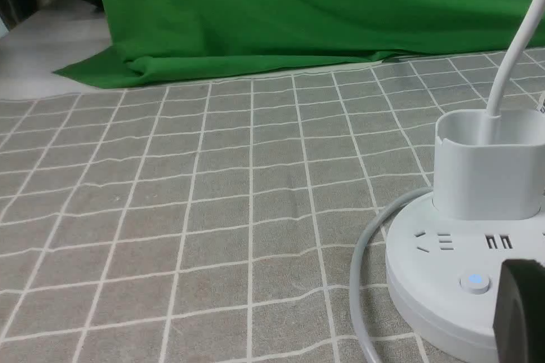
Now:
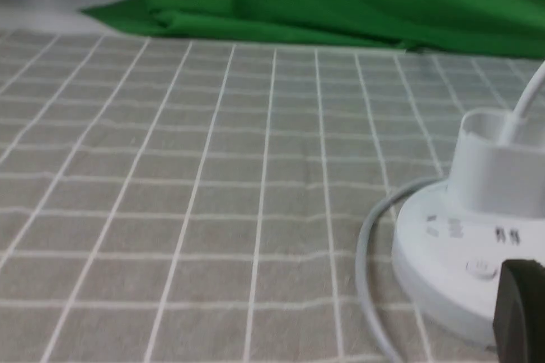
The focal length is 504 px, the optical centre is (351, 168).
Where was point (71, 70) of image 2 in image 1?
[51, 136]
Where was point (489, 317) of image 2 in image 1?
[490, 336]
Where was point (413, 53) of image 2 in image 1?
[389, 63]
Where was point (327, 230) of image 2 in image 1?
[319, 264]
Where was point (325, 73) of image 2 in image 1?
[303, 97]
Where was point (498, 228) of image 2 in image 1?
[488, 235]
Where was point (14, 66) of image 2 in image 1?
out of view
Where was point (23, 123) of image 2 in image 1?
[7, 198]
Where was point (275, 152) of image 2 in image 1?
[260, 189]
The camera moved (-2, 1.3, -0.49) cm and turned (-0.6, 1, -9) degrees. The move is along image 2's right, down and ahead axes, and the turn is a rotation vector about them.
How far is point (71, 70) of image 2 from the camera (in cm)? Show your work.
In image 1: (51, 136)
Lens distortion: small
Without the rotation = (51, 136) rotated by (0.6, -1, 9) degrees = (48, 83)
Disparity in x = 48 − 71 = -23 px
Pixels from centre = 48 − 351 = -303 px
Depth = (focal length × move right − pixels from centre × move ahead) ÷ disparity = (504 × (-2) − (-303) × (-0.49)) ÷ (-23) = (-1008 − 148.47) ÷ (-23) = -1156.47 ÷ (-23) = 50.3 cm
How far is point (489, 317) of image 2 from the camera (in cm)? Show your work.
In image 1: (490, 336)
Lens distortion: small
Without the rotation = (490, 336) rotated by (0.6, -1, 9) degrees = (453, 348)
Disparity in x = 453 − 489 = -36 px
Pixels from centre = 453 − 351 = 102 px
Depth = (focal length × move right − pixels from centre × move ahead) ÷ disparity = (504 × (-2) − 102 × (-0.49)) ÷ (-36) = (-1008 − (-49.98)) ÷ (-36) = -958.02 ÷ (-36) = 26.6 cm
